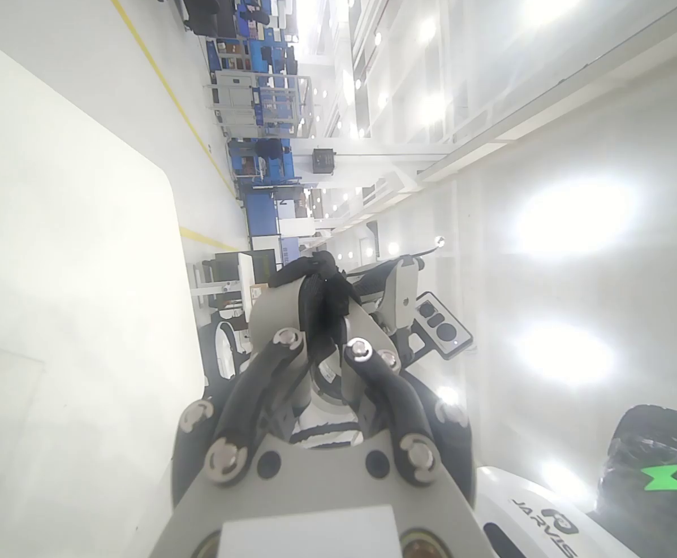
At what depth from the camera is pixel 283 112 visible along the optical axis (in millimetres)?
5427

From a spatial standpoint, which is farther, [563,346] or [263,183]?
[263,183]

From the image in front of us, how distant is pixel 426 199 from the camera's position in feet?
17.211

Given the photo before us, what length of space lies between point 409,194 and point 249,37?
14.007 feet

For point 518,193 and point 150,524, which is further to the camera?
point 518,193

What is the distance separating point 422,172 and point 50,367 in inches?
209.10

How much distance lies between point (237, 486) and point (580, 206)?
129.15 inches

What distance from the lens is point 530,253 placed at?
10.143 ft

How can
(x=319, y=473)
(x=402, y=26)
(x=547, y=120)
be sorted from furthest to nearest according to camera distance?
1. (x=402, y=26)
2. (x=547, y=120)
3. (x=319, y=473)

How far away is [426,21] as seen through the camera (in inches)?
172.37

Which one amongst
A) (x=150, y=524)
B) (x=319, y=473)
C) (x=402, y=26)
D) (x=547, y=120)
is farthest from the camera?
(x=402, y=26)

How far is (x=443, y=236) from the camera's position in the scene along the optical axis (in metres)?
4.732

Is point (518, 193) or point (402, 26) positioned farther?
point (402, 26)

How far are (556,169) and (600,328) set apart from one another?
1.657 meters

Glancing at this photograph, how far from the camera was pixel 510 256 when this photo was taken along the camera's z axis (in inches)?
134.12

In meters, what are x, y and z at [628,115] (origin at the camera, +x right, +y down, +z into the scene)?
(2.414, -1.359, 2.230)

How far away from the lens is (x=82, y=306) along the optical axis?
0.898 ft

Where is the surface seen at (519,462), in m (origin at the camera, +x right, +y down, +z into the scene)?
(2.658, 2.715, 3.746)

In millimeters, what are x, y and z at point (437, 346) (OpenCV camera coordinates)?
(101, 70, 261)

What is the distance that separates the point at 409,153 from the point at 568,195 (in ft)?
9.361

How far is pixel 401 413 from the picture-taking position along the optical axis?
7.8 cm

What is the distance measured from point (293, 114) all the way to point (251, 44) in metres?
1.316

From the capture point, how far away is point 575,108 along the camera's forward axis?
2.427 metres
